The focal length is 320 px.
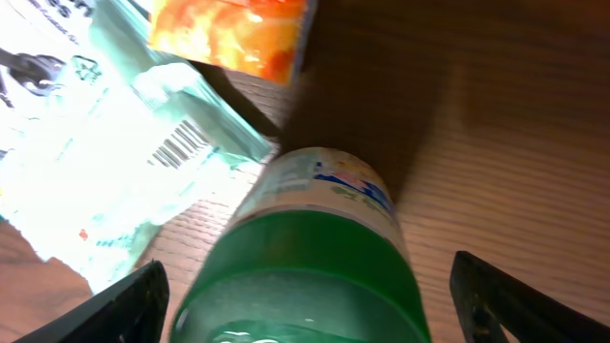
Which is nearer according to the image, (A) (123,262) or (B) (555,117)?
(B) (555,117)

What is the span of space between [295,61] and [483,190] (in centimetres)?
10.0

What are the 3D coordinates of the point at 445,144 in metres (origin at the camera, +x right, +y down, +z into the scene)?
(0.061, -0.011, 0.135)

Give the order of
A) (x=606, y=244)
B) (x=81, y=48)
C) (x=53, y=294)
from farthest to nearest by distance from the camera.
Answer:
1. (x=53, y=294)
2. (x=606, y=244)
3. (x=81, y=48)

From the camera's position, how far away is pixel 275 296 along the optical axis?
72mm

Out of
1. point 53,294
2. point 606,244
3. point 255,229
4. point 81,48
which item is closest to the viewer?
point 255,229

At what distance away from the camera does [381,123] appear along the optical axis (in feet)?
0.443

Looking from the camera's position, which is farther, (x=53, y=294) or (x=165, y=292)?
(x=53, y=294)

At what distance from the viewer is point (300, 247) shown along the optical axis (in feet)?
0.253

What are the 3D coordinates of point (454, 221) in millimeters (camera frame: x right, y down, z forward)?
(70, 23, 147)

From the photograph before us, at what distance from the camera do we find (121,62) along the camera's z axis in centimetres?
11.6

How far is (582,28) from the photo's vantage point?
11.4cm

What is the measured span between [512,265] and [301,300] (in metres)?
0.130

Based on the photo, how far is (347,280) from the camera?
2.81 inches

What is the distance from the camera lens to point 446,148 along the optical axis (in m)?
0.136

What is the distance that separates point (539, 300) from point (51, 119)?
0.549ft

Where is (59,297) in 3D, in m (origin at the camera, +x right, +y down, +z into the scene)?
(-0.157, 0.081, 0.199)

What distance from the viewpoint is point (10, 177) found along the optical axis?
0.132 metres

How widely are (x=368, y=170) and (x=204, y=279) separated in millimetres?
81

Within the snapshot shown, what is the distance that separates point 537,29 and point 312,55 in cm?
8.4

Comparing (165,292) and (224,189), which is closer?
(165,292)

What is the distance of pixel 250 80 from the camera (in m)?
0.135

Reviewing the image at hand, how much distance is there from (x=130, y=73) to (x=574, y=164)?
18.2 cm
